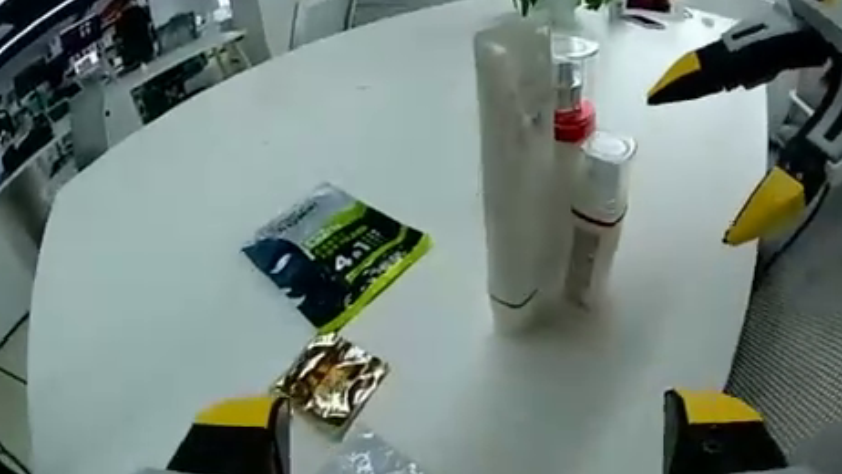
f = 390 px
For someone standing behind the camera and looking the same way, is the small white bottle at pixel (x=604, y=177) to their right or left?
right
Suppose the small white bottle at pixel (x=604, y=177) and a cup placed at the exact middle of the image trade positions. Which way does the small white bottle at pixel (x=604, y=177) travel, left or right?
left
